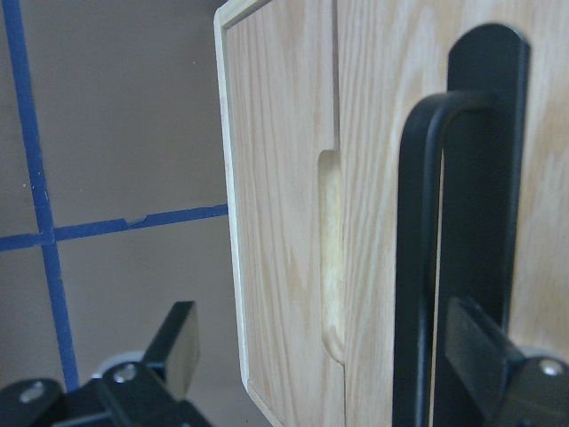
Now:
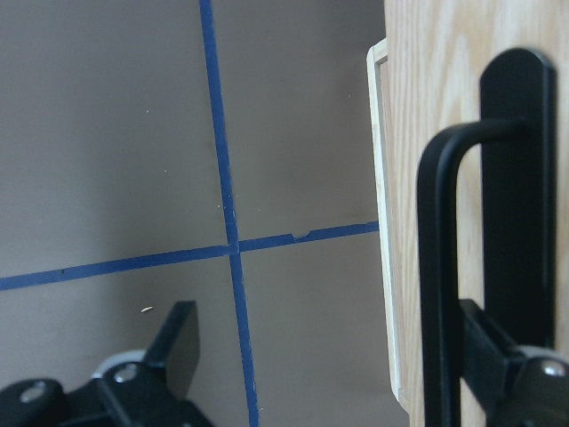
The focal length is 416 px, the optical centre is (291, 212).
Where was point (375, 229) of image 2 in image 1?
[224, 213]
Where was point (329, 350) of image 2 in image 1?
hidden
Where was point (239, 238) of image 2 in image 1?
[55, 225]
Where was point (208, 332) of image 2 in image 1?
[15, 338]
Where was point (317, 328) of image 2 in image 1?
[158, 324]
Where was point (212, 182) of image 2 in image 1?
[14, 155]
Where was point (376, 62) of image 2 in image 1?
[223, 26]
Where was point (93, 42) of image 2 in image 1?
out of view
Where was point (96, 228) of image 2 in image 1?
out of view
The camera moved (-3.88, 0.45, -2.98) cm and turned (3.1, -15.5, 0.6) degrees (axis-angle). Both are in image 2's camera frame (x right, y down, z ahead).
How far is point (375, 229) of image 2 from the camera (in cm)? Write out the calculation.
Same point in image 1: (224, 213)
Lens distortion: small
Corrected for the turn = (224, 213) rotated by (-3.1, 15.5, -0.6) degrees = (337, 236)
Disparity in x = 337 - 375 = -38 px
Pixels from centre = 337 - 291 = 46 px
Depth = (focal length · move right - pixels from centre · move ahead) / disparity = (416 · (-3.88) - 46 · (-2.98)) / (-38) = (-1614.08 - (-137.08)) / (-38) = -1477 / (-38) = 38.9 cm
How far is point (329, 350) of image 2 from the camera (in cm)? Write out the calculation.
Same point in image 1: hidden, so can't triangulate
Depth by eye ≈ 39.2 cm
